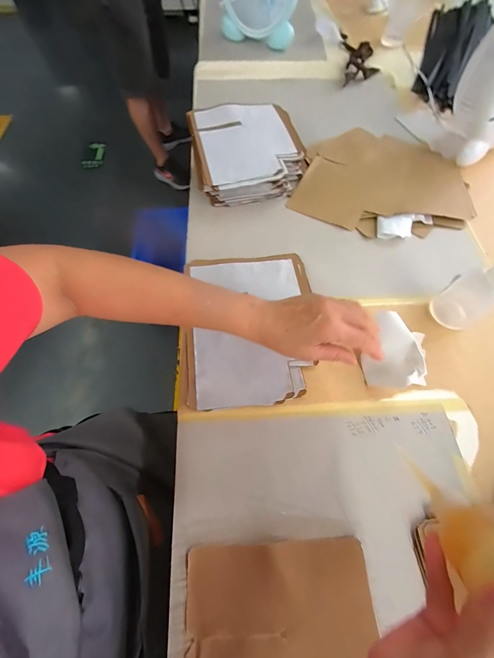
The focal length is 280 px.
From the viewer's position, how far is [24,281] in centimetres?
23.1

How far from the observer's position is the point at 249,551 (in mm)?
300

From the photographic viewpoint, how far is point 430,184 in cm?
55.2

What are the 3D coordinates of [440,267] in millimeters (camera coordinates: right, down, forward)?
(346, -109, 494)

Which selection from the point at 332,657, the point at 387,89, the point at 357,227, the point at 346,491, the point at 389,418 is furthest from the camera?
the point at 387,89

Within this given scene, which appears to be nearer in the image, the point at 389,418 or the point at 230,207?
the point at 389,418

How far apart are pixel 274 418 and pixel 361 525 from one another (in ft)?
0.497

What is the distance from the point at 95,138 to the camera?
1.600 metres

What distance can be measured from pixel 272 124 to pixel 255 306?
45.9cm

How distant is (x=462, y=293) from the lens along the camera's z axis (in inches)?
15.42

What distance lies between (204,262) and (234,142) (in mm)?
266

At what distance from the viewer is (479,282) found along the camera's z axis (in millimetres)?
370

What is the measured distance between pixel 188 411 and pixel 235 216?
389mm

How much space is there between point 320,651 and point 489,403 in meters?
0.352

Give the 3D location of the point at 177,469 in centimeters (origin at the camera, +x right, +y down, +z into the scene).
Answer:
(-8.6, 17.3, 34.0)

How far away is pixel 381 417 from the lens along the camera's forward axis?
1.210ft

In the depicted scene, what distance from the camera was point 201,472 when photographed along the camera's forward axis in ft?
1.097

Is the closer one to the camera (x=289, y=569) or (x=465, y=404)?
(x=289, y=569)

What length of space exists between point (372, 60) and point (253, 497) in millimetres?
1055

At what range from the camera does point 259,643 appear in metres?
0.269

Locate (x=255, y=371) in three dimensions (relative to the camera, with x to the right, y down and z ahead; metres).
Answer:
(0.011, 0.060, 0.386)

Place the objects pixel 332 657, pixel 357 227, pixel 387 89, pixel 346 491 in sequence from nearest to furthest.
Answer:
1. pixel 332 657
2. pixel 346 491
3. pixel 357 227
4. pixel 387 89

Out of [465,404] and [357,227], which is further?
[357,227]
